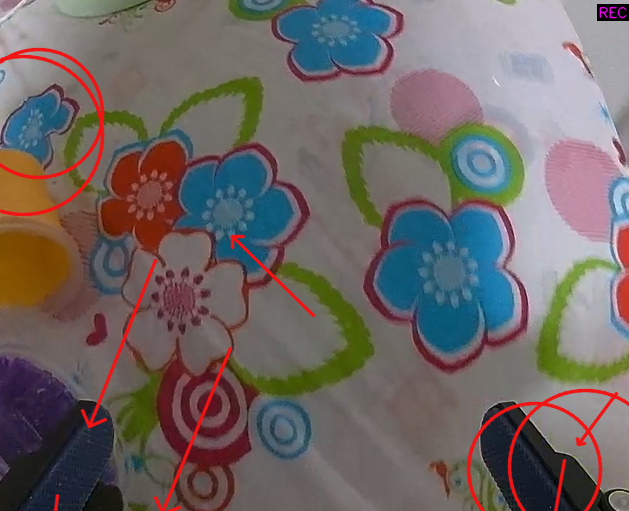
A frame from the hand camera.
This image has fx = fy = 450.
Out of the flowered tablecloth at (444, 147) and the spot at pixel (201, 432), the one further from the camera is the flowered tablecloth at (444, 147).
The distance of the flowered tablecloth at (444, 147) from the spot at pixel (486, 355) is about 111 mm.
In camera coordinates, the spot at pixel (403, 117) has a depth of 238 mm.
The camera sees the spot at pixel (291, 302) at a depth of 208 mm.
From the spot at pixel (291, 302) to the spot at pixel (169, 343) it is 63 mm.
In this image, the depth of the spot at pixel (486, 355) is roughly 192 mm.
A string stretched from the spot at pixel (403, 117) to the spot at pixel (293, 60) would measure 79 mm.
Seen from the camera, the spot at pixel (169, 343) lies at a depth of 205 mm.
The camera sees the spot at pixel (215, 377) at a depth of 198 mm.
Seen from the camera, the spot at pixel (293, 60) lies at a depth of 260 mm.
